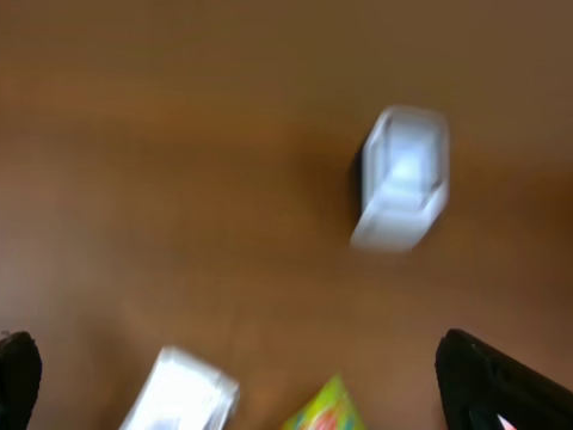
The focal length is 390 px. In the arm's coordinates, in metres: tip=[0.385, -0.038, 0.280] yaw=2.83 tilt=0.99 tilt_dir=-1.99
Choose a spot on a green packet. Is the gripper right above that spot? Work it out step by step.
Green packet: at (333, 406)
Where the gripper would land: (186, 414)
Error right in the image ≈ 0.134 m
Error up in the image ≈ 0.008 m
Image right, in the arm's axes = (cos(yaw), sin(yaw)) = (cos(2.83), sin(2.83)) = (-0.952, 0.307)
Image up, in the arm's axes = (-sin(yaw), cos(yaw)) = (-0.307, -0.952)
Move = error right × image right + error up × image up = 0.134 × (-0.952, 0.307) + 0.008 × (-0.307, -0.952) = (-0.130, 0.034) m
Target = tip + move = (0.385, -0.038) + (-0.130, 0.034) = (0.255, -0.004) m
Distance to move = √((-0.130)² + 0.034²) = 0.134 m
Lined up (within 0.02 m)? 0.134 ≥ 0.02, so no
